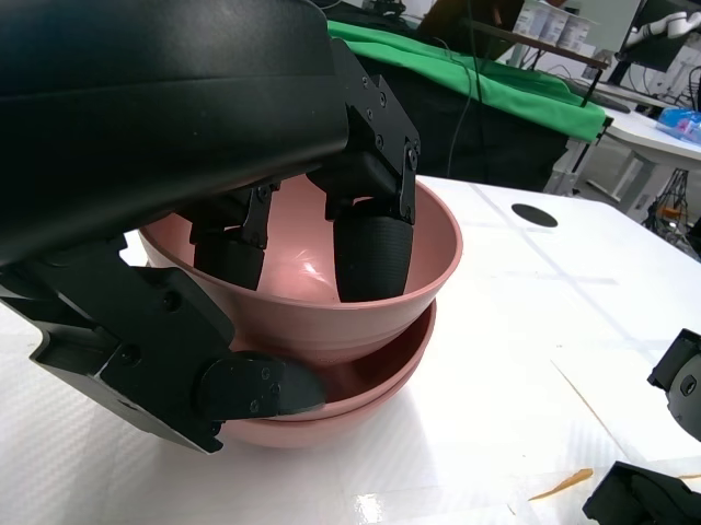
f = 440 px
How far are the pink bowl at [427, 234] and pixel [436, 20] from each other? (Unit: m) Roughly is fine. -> Approx. 1.09 meters
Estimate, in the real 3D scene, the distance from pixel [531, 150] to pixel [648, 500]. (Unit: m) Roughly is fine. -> Approx. 0.89 meters
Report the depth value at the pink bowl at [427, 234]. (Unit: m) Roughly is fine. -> Approx. 0.19 meters
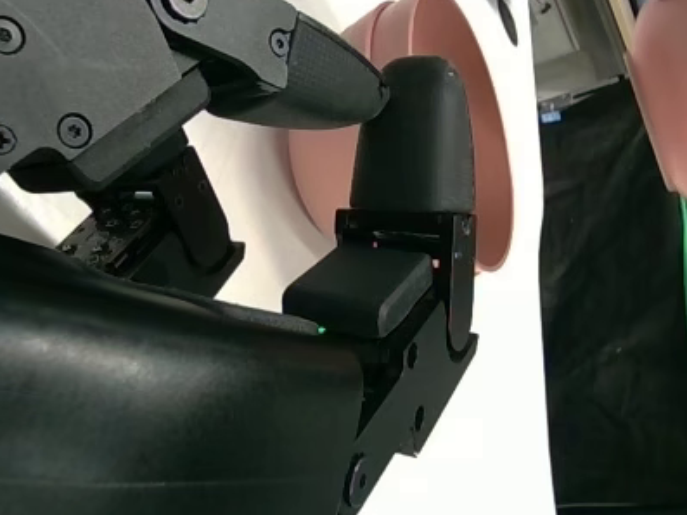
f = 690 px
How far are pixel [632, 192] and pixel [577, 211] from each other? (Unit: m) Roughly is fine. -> Approx. 0.08 meters
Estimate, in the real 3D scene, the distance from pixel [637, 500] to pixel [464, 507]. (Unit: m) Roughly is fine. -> Approx. 0.51 meters
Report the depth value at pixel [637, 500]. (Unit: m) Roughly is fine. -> Approx. 0.79 meters
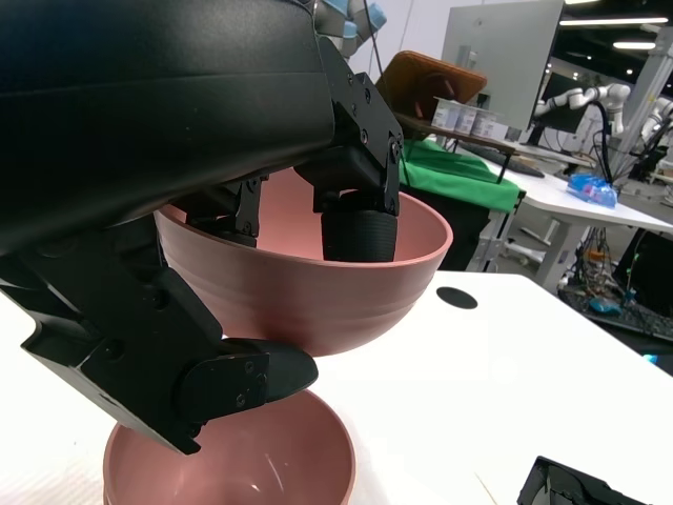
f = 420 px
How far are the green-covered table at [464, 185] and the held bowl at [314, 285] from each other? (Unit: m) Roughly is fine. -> Approx. 0.93 meters
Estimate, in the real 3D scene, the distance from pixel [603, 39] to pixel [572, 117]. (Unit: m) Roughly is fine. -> Approx. 1.58 meters
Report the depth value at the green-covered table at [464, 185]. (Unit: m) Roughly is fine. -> Approx. 0.98 meters
